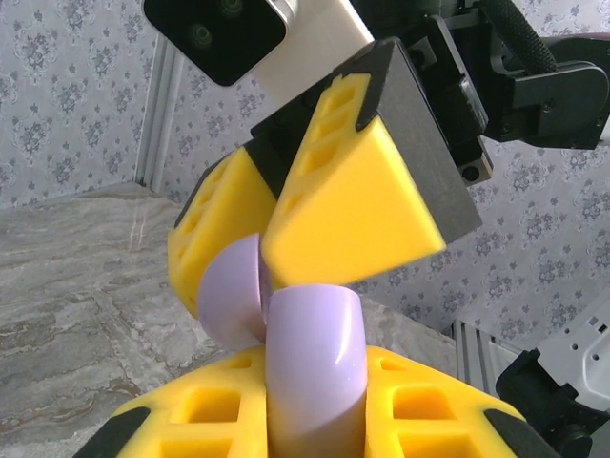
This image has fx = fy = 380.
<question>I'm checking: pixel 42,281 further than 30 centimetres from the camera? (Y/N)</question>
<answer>Y</answer>
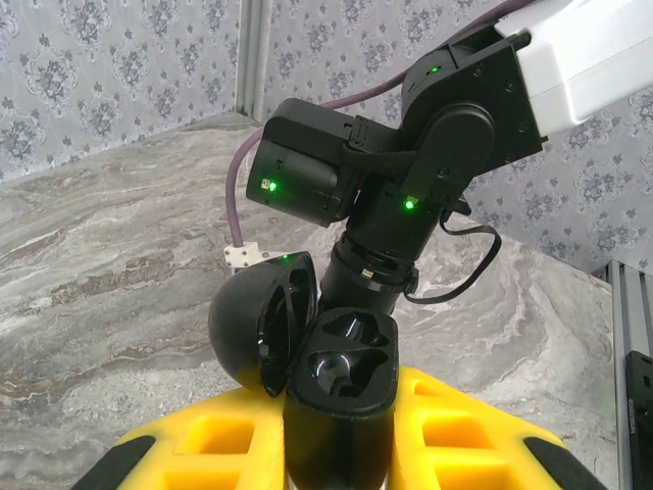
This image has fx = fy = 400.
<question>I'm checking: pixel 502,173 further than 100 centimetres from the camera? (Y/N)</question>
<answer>N</answer>
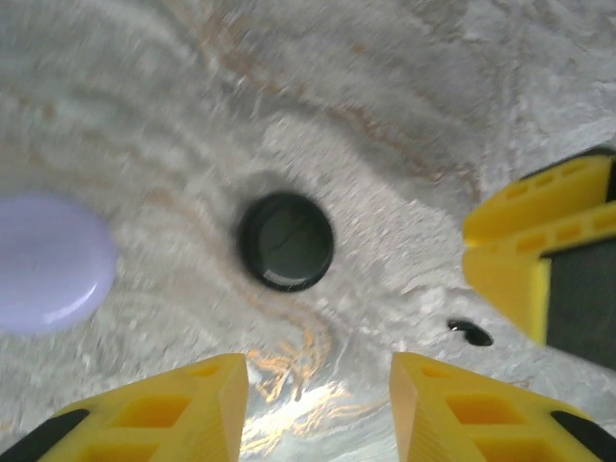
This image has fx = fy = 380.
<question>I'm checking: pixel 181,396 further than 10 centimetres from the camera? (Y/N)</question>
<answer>N</answer>
